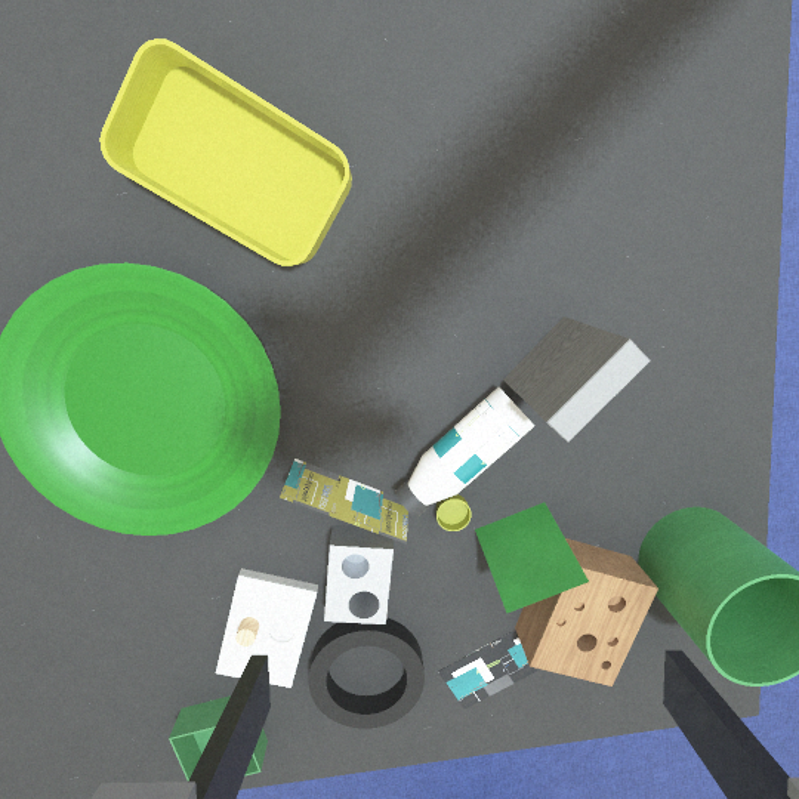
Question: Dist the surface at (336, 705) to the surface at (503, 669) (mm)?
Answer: 167 mm

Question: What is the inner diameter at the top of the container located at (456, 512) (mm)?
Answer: 29 mm

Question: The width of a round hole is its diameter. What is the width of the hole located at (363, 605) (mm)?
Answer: 27 mm

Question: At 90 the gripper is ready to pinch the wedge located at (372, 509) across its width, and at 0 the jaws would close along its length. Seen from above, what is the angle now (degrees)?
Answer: 25°

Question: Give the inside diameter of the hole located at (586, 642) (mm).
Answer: 18 mm

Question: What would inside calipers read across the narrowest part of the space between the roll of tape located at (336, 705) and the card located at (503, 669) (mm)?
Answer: 18 mm

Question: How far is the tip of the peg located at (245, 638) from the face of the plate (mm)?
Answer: 18 mm

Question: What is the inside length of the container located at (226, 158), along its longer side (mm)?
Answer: 151 mm

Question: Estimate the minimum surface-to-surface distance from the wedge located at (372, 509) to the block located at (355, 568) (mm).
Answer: 18 mm

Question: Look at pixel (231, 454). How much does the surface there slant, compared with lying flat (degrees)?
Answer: 19°

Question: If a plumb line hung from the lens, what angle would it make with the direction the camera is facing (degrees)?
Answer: 15°

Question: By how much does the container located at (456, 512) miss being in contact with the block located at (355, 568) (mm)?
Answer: 42 mm

